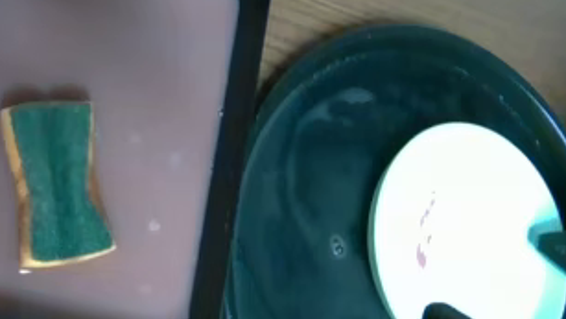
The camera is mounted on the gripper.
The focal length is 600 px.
Input: how far the point at (283,19) from the point at (283,152)
(in cm) Just the number.
Output: 10.2
Input: how far the point at (277,106) from the point at (74,220)
(in cm) Just the number.
Output: 16.8
Input: how far the point at (341,166) from the point at (107,255)
(in cm) Just the number.
Output: 18.5
Input: I want to know how far the point at (341,166) is from the camera. (in cm) Just the number.
Output: 45.3
Input: Going by depth from the camera, is the point at (74,220) the nearer one relative to the point at (283,152)?
Output: yes
